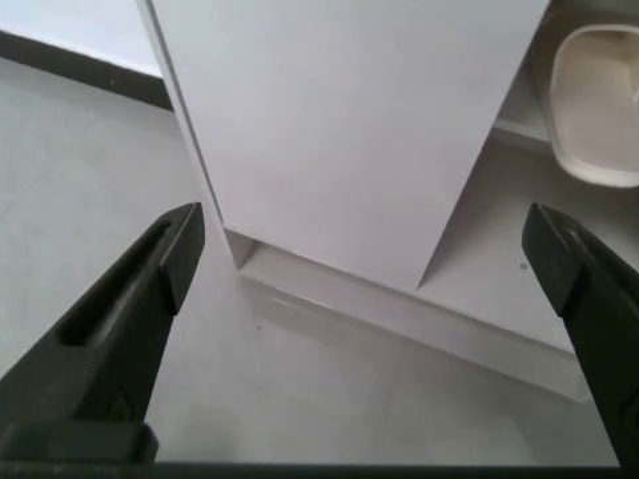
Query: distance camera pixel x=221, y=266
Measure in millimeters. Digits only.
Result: 725
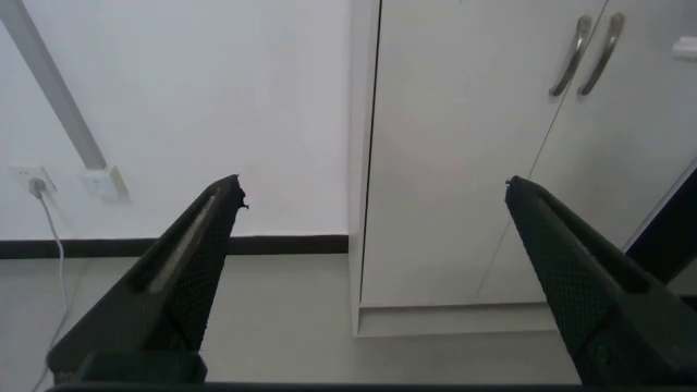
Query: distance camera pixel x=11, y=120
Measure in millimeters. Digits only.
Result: 779
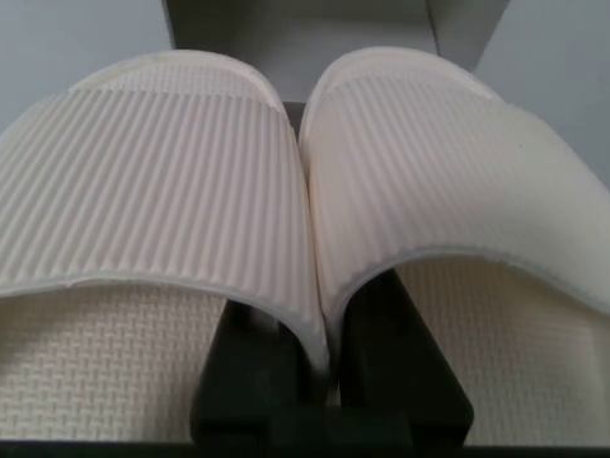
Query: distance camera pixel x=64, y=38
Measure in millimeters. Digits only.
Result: 320
